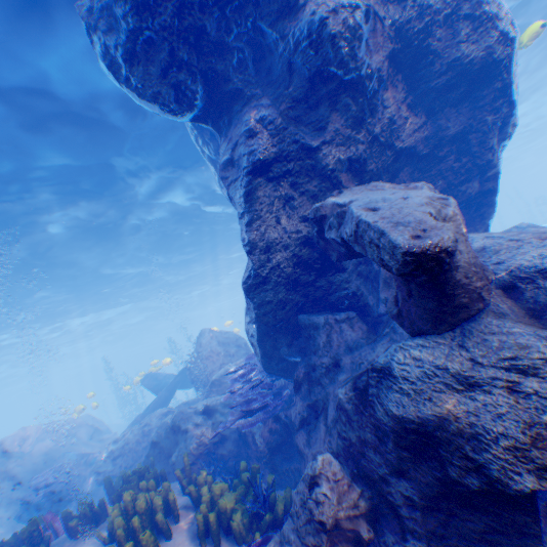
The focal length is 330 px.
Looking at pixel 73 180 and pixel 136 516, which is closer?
pixel 136 516

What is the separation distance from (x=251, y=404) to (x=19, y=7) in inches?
412

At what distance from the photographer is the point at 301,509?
12.7ft

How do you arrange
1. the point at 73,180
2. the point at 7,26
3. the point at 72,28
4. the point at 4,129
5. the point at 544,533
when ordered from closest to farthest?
1. the point at 544,533
2. the point at 7,26
3. the point at 72,28
4. the point at 4,129
5. the point at 73,180

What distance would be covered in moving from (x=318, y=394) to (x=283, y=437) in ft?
6.20

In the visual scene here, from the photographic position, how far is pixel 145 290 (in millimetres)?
34287

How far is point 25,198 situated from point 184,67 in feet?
38.9

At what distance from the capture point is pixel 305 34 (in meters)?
5.09

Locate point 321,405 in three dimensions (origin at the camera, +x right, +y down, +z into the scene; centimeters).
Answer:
(87, 240, 595)

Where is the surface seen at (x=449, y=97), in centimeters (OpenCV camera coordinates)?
(339, -339, 627)

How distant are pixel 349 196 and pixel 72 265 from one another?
21700 mm

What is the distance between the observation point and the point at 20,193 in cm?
1322

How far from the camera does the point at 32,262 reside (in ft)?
62.1

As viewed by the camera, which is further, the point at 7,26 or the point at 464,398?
the point at 7,26

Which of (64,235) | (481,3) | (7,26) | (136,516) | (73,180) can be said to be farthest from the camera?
(64,235)

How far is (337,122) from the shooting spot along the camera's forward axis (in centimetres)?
563

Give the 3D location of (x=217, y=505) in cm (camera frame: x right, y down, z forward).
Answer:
(-91, 381, 539)

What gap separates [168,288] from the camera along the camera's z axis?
122 feet

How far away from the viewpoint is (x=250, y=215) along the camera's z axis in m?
6.01

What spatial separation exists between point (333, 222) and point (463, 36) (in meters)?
4.60

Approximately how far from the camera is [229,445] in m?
8.20

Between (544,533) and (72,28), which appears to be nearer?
(544,533)

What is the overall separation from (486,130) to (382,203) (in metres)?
4.33
